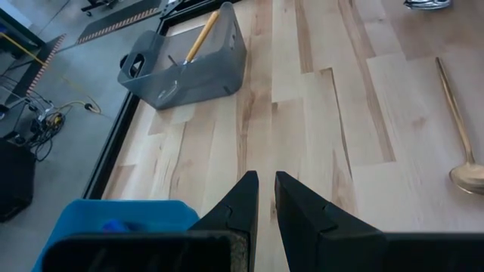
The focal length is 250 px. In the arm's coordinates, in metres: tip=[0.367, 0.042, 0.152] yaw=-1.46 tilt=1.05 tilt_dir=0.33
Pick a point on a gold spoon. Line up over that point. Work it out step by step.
Gold spoon: at (466, 174)
Where the gripper would land: (319, 256)
Error right in the picture ≈ 0.132 m
Error up in the picture ≈ 0.048 m
Picture right, in the arm's axes = (cos(yaw), sin(yaw)) = (cos(-1.46), sin(-1.46)) = (0.111, -0.994)
Picture up, in the arm's axes = (-sin(yaw), cos(yaw)) = (0.994, 0.111)
Move = error right * picture right + error up * picture up = 0.132 * (0.111, -0.994) + 0.048 * (0.994, 0.111) = (0.062, -0.126) m
Goal = tip + move = (0.367, 0.042) + (0.062, -0.126) = (0.429, -0.084) m
Distance to move = sqrt(0.062^2 + (-0.126)^2) = 0.140 m
Lined up before moving (within 0.02 m)? 0.140 >= 0.02, so no
